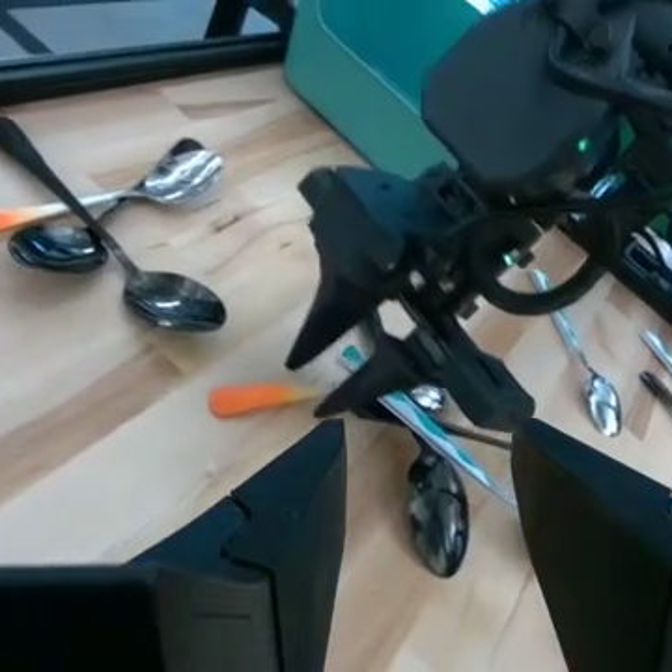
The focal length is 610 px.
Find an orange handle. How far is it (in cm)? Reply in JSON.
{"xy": [234, 400], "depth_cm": 33.3}
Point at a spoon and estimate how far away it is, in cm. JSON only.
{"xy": [172, 301], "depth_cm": 33.1}
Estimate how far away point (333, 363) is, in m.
0.389
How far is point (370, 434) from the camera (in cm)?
36.8
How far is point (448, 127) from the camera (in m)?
0.221
